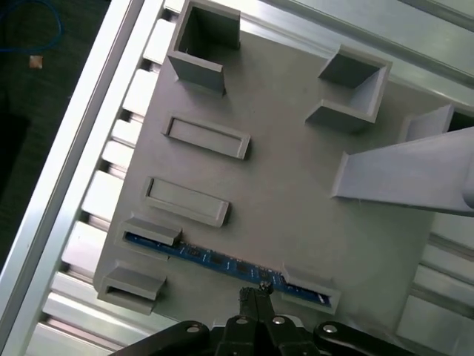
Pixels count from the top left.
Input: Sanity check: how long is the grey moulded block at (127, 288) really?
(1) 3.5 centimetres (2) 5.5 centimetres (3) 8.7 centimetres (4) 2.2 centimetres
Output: 1
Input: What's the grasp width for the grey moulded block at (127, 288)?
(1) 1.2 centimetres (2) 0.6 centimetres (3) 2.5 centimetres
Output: 3
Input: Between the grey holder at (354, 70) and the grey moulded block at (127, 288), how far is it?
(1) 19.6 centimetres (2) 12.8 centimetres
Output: 1
